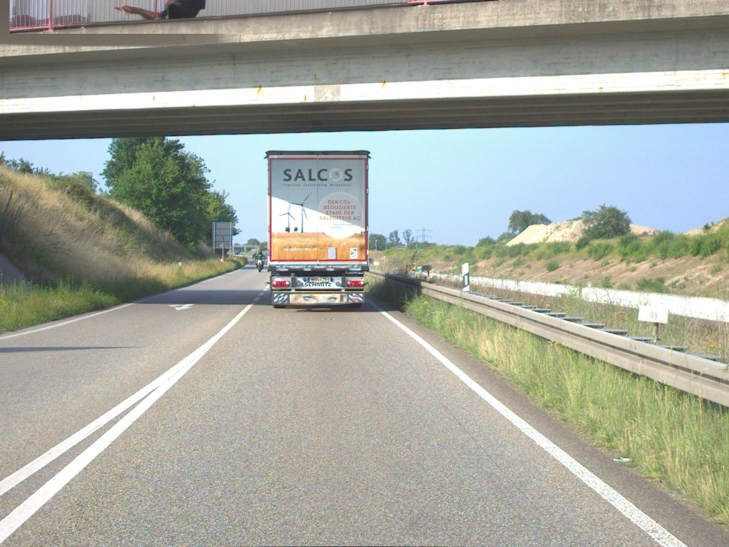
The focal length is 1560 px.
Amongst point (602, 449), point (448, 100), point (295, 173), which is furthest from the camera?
point (295, 173)

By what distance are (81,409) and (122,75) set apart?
78.9 feet

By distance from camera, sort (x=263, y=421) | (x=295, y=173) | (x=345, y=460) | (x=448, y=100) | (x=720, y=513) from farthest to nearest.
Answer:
1. (x=295, y=173)
2. (x=448, y=100)
3. (x=263, y=421)
4. (x=345, y=460)
5. (x=720, y=513)

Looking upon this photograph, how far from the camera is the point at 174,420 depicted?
1416 cm

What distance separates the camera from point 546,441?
13.0m

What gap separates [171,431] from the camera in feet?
43.9

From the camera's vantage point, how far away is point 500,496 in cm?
1006

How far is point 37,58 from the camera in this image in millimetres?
38203

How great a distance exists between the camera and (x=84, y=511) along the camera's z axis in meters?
9.10

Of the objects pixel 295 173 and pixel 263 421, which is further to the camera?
pixel 295 173

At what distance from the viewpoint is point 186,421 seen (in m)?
14.2

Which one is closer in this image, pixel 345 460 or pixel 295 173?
pixel 345 460

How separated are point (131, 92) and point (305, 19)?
232 inches

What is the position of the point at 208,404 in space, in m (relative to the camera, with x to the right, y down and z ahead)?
(-1.59, 1.32, 15.86)

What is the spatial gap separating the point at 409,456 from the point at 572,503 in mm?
2429

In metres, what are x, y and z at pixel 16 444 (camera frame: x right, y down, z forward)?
(-2.76, 1.34, 12.33)

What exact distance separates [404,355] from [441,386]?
16.5ft

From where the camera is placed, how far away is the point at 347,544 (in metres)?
8.20

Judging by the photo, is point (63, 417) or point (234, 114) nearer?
point (63, 417)

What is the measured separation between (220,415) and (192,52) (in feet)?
75.1

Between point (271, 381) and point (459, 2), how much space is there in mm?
15709

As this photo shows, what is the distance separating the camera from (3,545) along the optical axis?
26.5ft

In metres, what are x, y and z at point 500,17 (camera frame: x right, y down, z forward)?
(2.78, -5.19, 31.90)
